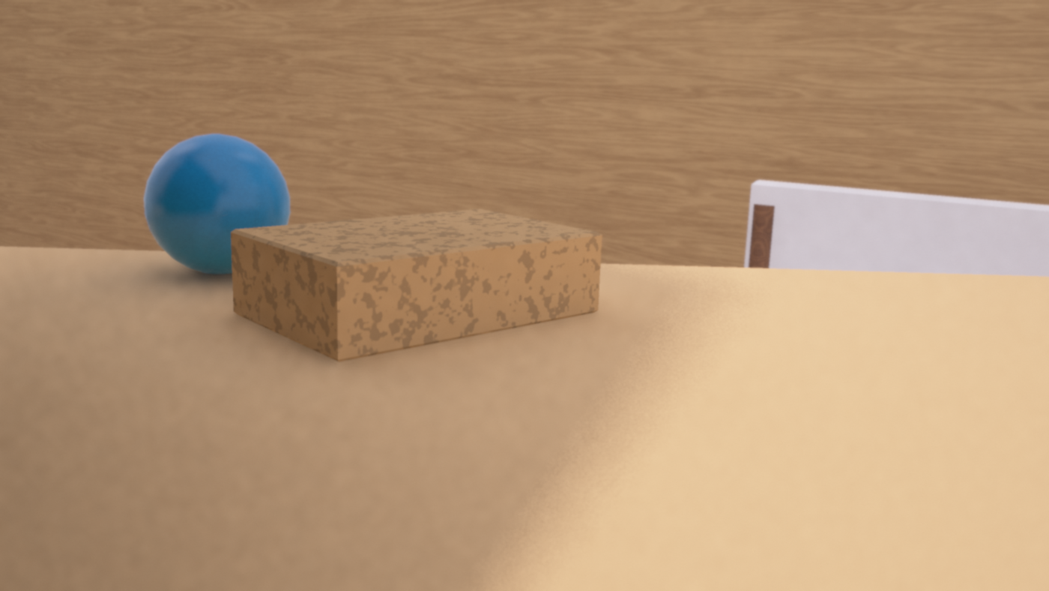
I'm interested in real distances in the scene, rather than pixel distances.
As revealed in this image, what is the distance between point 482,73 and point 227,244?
99.18 inches

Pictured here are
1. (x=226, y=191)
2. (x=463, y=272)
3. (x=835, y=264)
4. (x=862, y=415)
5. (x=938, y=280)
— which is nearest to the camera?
(x=862, y=415)

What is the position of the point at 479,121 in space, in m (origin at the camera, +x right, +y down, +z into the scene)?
(-0.131, -0.504, 2.753)

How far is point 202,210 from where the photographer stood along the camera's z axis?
27.2cm

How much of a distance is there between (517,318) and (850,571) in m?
0.13

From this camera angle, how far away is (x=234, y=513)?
138 millimetres

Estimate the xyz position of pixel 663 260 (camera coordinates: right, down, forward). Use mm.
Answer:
(368, -92, 2516)

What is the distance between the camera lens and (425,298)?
0.22 meters

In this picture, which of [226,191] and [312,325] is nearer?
[312,325]

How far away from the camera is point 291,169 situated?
3193mm

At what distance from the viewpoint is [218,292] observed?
0.892 feet

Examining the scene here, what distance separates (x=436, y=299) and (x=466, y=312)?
1.0 cm

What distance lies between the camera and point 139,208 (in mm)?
3663

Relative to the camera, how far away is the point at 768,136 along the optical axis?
230.9cm

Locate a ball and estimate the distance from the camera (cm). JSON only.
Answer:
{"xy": [212, 199], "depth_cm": 27.2}

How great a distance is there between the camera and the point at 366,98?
9.730 feet

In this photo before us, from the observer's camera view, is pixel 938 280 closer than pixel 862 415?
No

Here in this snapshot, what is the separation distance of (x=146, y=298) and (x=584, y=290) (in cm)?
12.0
